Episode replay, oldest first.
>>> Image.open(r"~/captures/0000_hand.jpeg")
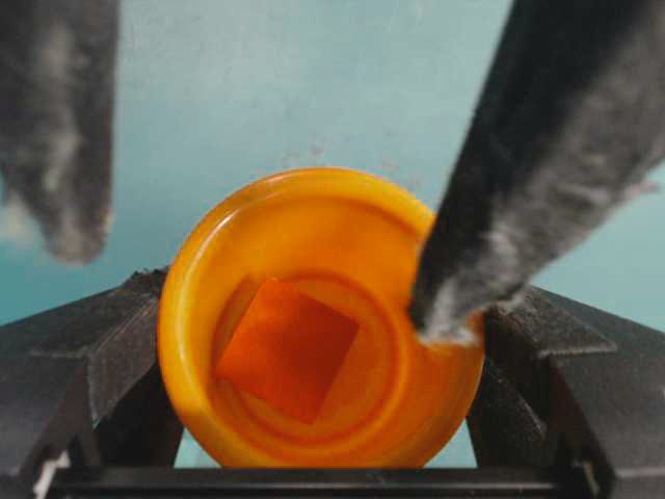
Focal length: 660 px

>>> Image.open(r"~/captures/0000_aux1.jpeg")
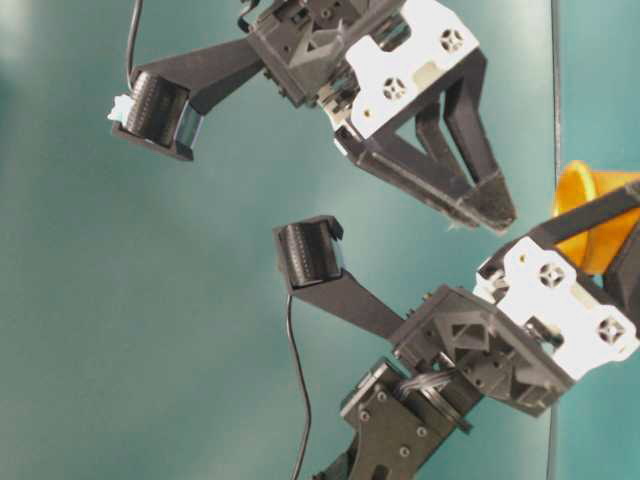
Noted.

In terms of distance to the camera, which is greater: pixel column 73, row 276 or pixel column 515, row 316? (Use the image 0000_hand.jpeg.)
pixel column 73, row 276

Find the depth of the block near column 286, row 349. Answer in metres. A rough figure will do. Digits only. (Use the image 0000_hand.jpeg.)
0.12

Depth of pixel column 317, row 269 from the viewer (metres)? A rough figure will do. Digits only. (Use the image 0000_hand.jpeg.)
0.13

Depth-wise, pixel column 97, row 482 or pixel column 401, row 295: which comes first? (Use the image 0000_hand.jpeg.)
pixel column 97, row 482

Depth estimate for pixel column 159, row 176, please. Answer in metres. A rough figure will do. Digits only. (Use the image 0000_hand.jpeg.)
0.23

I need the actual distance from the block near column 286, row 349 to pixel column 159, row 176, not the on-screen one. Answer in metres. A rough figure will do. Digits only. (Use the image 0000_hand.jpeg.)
0.12

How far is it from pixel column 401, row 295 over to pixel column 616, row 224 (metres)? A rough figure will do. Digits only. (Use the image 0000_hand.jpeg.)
0.14

